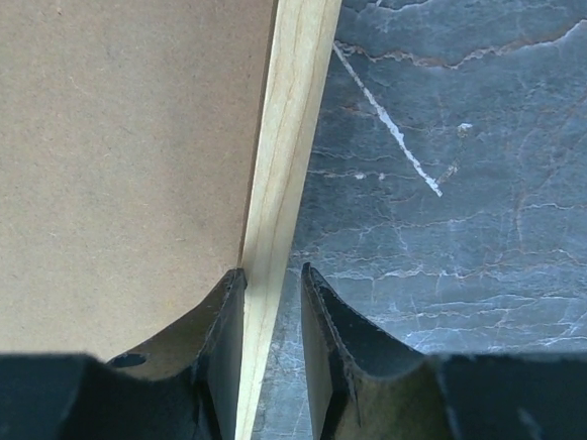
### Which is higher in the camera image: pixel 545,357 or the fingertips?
the fingertips

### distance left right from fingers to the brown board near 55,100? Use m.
left: 0.065

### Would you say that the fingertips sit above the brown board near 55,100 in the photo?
no

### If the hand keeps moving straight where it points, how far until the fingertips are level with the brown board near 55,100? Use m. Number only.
0.031

